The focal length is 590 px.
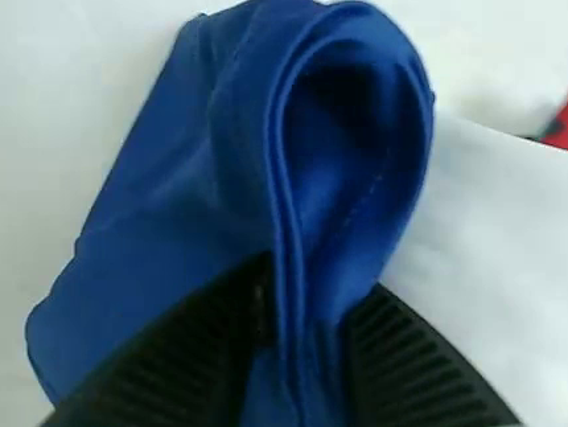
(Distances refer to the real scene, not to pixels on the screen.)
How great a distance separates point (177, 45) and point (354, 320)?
16.9 centimetres

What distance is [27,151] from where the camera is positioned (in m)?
0.262

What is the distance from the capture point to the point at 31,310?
0.265 metres

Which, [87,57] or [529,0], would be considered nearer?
[529,0]

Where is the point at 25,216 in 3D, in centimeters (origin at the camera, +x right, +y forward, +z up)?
(-10.9, 26.3, -0.1)

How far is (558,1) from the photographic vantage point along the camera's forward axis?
221 millimetres

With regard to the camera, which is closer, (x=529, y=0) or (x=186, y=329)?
(x=186, y=329)

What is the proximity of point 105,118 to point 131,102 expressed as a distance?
1.3 centimetres

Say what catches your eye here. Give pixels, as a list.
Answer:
- white shirt (538, 284)
- blue shirt (222, 205)

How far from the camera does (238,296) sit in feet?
0.390

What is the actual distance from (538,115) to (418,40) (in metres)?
0.055

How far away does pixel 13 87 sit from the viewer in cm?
26.2

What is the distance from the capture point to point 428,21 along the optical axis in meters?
0.230

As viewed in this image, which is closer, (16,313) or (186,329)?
(186,329)

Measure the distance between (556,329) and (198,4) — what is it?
0.183 metres

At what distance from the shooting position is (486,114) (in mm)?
228

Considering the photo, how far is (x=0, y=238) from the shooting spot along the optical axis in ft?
0.871

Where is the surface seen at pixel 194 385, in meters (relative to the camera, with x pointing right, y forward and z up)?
(-0.014, 0.096, -0.027)
